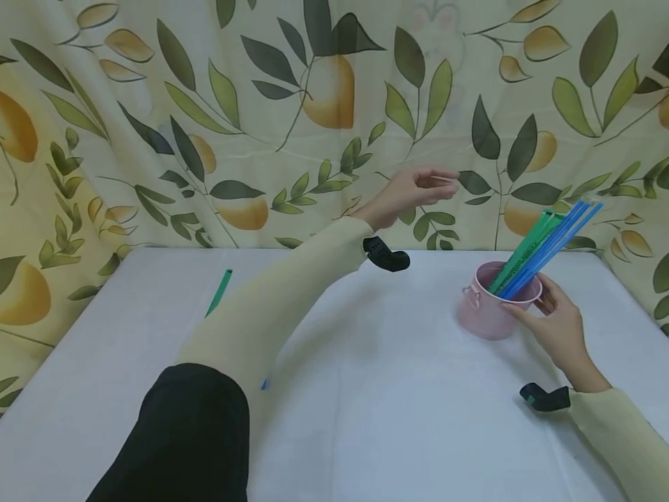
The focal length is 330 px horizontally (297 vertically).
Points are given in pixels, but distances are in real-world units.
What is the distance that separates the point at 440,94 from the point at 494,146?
135 mm

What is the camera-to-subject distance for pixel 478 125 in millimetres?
511

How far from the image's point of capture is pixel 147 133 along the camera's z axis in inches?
22.09

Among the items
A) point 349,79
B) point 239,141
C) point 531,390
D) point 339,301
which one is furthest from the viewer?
point 339,301

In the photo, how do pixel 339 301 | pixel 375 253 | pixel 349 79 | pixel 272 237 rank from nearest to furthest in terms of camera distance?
pixel 375 253 < pixel 349 79 < pixel 339 301 < pixel 272 237

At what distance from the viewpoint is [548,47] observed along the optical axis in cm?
44.3

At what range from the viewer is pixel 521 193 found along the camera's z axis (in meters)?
0.609

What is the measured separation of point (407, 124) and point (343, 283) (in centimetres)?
32.4

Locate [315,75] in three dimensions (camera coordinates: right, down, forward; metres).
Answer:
(-0.028, -0.279, 0.479)

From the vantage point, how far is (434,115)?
1.659 ft

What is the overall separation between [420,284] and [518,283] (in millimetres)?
176

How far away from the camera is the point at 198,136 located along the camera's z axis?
0.543 m

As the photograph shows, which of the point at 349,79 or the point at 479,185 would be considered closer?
the point at 349,79

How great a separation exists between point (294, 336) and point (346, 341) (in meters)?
0.083

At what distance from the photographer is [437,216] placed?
25.67 inches

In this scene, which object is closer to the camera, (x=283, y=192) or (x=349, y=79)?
(x=349, y=79)

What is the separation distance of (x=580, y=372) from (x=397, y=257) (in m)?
0.265

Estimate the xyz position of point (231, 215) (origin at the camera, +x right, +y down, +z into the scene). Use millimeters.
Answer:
(-205, -78, 663)

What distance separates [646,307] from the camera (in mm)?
570

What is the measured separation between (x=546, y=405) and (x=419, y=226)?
0.377m

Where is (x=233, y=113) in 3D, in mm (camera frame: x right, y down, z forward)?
(-155, -233, 512)

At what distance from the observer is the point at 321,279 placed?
13.74 inches

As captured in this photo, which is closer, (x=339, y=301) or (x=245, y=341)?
(x=245, y=341)
